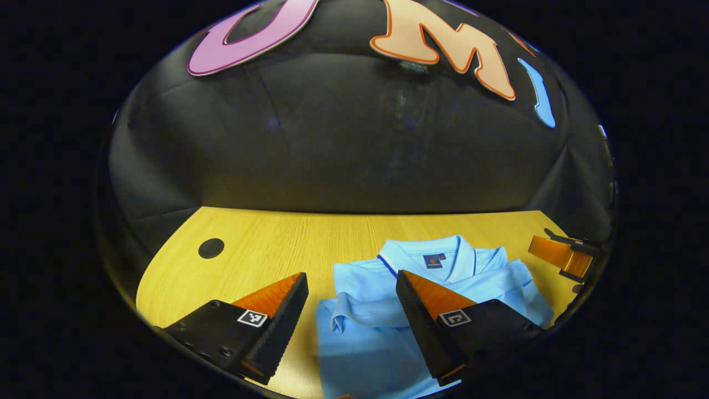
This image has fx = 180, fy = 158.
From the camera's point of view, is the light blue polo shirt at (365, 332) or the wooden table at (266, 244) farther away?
The wooden table
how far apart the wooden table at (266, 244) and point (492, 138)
45.6 centimeters
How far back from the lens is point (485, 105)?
20.3 centimeters
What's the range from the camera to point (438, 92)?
20.0 centimeters
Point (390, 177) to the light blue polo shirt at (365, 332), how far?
25.5 centimeters
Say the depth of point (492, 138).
24.3 centimeters
